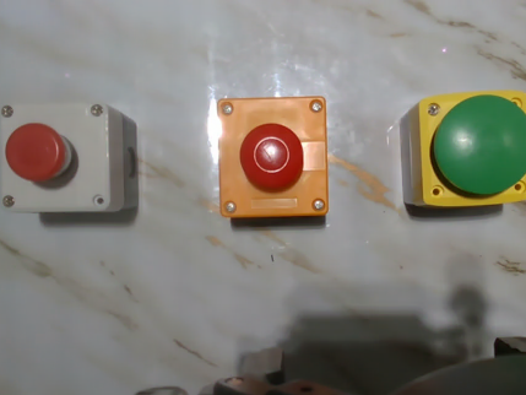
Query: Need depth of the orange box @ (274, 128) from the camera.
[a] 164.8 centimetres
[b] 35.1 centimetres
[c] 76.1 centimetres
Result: b
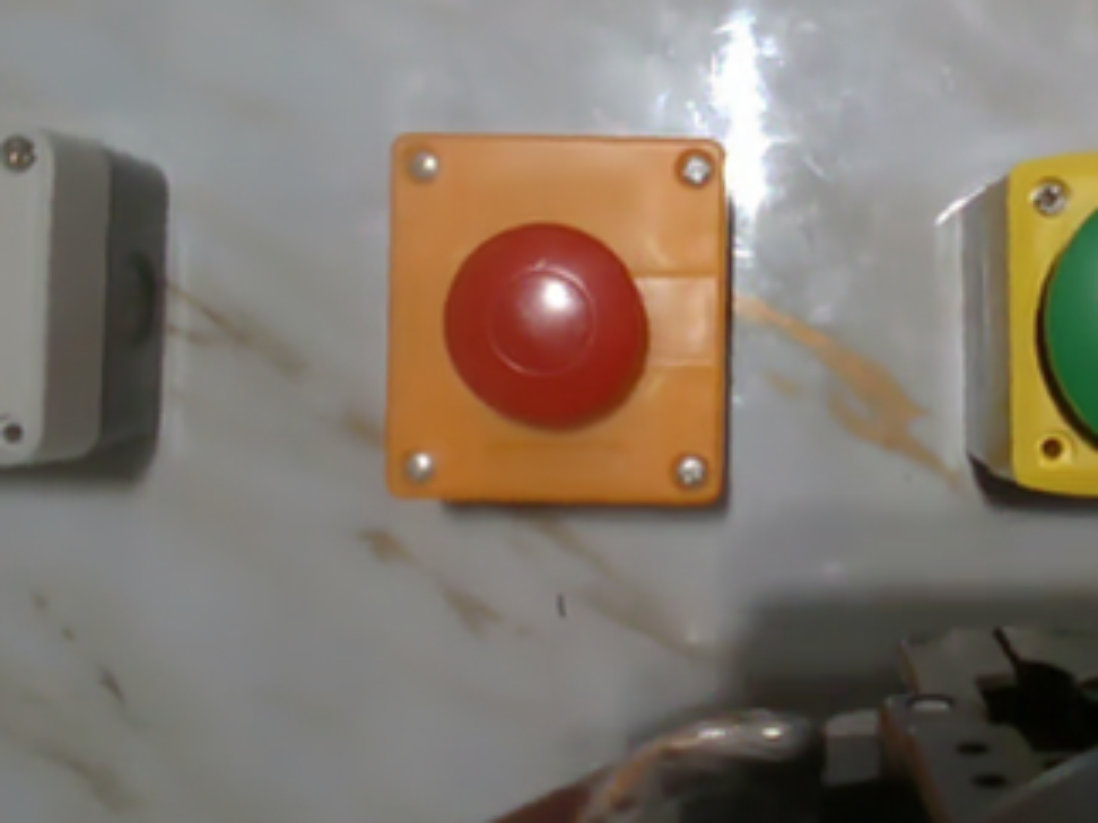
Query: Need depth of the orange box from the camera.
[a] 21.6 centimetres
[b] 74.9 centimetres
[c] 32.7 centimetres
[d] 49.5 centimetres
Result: c
